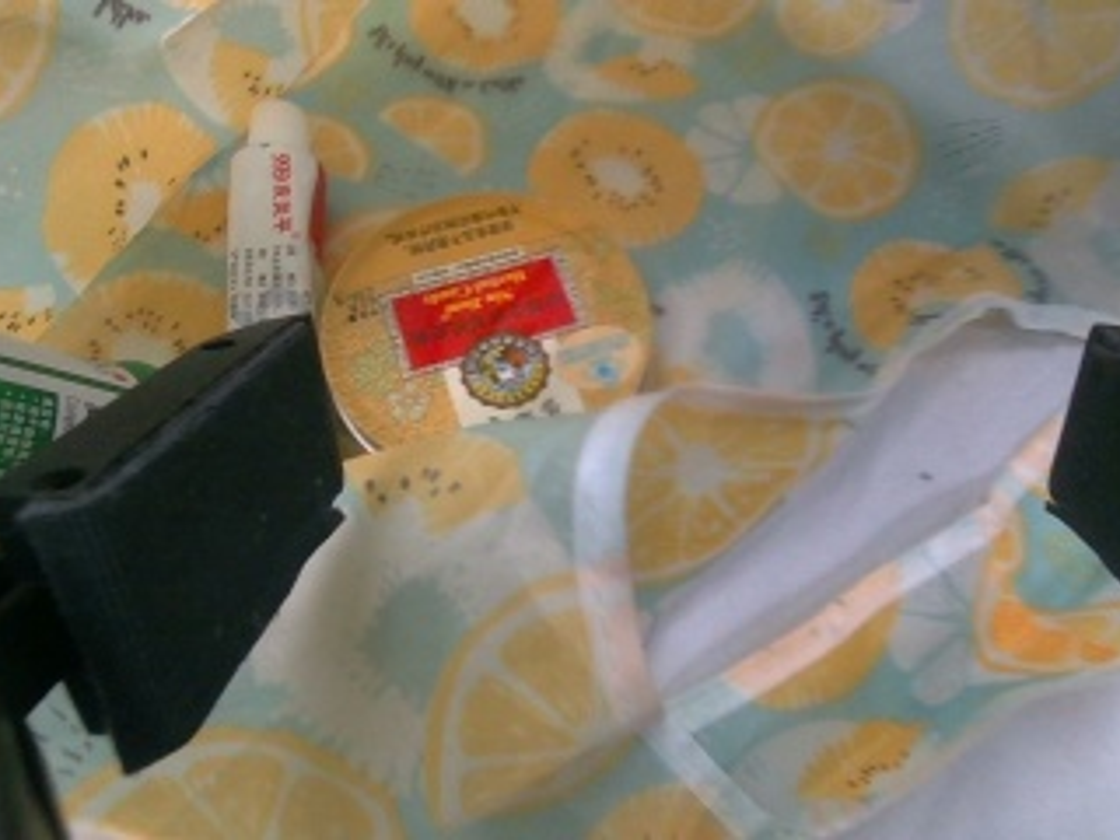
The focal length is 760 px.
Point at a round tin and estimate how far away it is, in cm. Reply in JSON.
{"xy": [488, 330], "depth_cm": 16.1}
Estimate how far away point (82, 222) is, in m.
0.19
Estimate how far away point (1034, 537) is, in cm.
18.0
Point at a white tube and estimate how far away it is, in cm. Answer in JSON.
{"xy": [274, 211], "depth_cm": 17.1}
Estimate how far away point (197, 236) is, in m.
0.19
